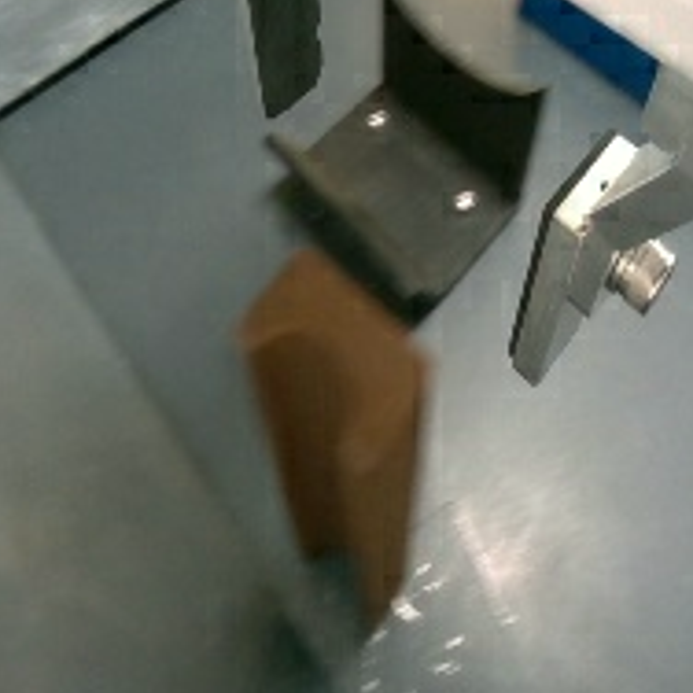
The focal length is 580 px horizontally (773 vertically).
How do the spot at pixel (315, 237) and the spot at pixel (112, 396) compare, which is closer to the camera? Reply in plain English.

Of the two, the spot at pixel (315, 237) and the spot at pixel (112, 396), the one nearest the camera is the spot at pixel (112, 396).

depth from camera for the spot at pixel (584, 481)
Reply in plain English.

Looking through the camera, the spot at pixel (584, 481) is about 0.287 metres away.

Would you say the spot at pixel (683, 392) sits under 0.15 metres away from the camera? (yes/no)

no

